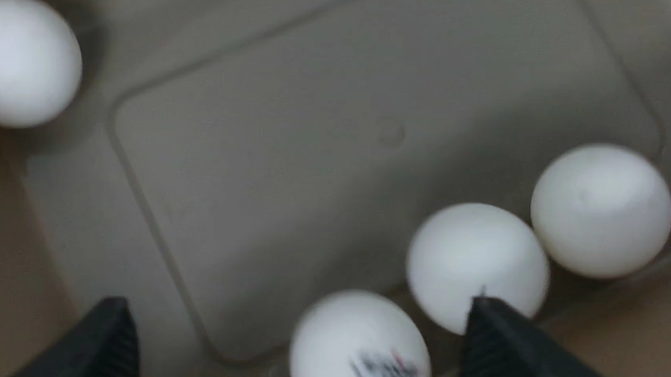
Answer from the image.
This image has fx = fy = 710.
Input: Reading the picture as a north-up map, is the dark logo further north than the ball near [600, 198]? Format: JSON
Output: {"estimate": "no"}
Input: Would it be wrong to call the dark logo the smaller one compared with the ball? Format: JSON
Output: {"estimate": "no"}
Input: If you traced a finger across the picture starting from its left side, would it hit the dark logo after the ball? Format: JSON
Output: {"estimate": "no"}
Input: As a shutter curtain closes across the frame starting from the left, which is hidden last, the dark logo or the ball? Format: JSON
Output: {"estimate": "the ball"}
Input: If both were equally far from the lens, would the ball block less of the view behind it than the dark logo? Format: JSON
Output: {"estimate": "no"}
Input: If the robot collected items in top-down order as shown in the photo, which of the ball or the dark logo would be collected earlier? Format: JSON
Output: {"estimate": "the ball"}
